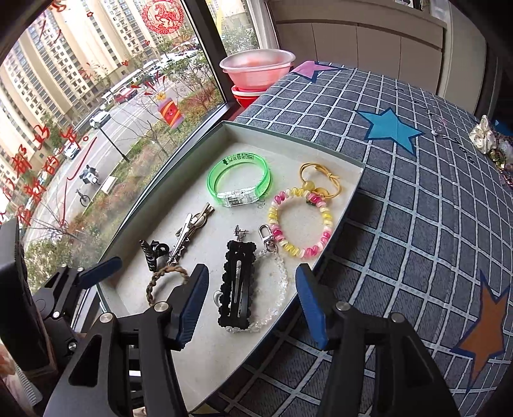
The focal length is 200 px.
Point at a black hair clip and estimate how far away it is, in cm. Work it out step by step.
Pixel: (237, 277)
Opposite edges: (222, 275), (252, 278)
Size in the image = sqrt((252 - 222)**2 + (278 - 275)**2) = 30 px
Actual size ~ 2.8 cm
Distance = focal length * actual size / size in the image = 200 * 2.8 / 30 = 18.7 cm
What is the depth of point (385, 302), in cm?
13.8
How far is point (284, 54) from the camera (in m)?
0.81
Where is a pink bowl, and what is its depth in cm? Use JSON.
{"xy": [253, 68], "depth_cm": 71.5}
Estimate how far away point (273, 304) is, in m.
0.16
